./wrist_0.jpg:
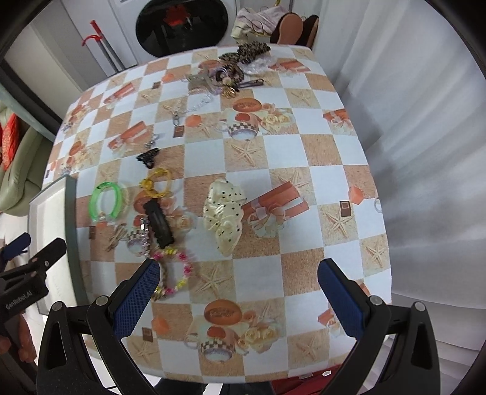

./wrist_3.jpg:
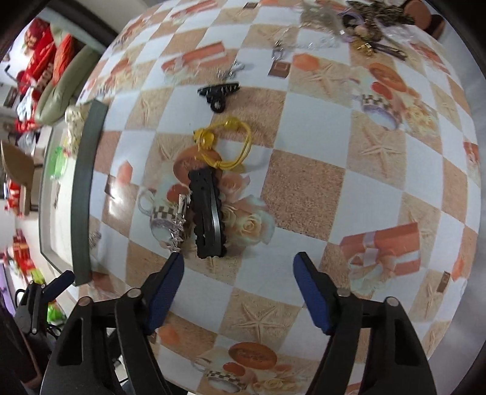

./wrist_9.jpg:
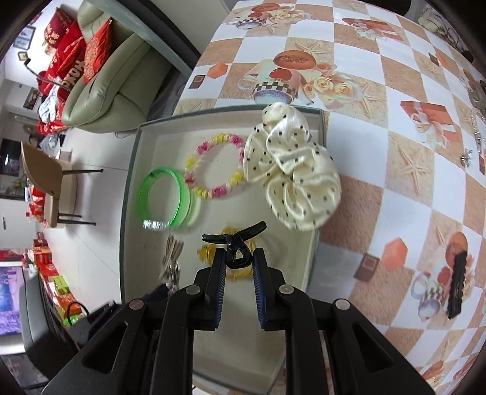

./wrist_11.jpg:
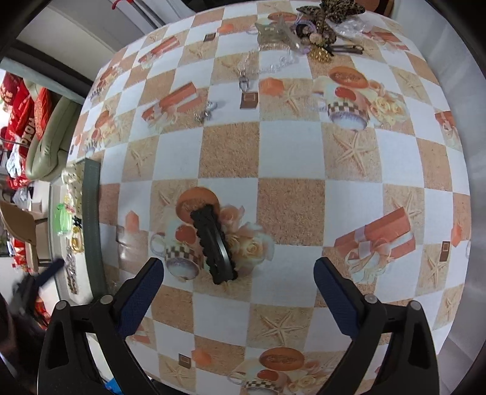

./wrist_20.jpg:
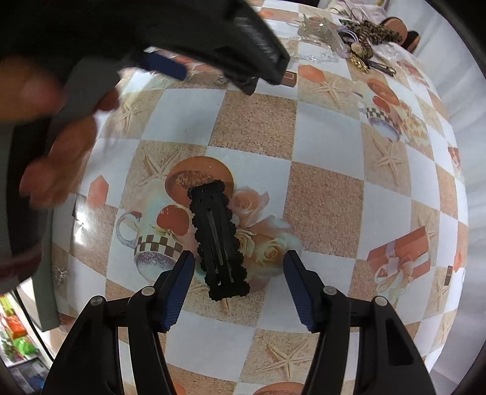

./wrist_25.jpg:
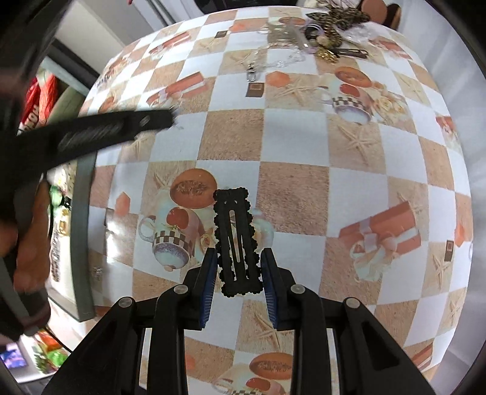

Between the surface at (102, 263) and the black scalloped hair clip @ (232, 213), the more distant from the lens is the surface at (102, 263).
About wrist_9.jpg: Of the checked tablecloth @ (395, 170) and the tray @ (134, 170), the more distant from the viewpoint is the tray.
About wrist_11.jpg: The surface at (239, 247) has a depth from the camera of 183 millimeters.
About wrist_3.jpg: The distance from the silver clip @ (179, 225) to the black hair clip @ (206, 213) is 30 millimeters.
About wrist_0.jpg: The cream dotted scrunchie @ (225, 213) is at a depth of 196 millimeters.
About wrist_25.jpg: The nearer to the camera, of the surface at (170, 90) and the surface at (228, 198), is the surface at (228, 198).
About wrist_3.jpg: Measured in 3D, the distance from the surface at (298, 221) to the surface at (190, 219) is 96 millimeters.
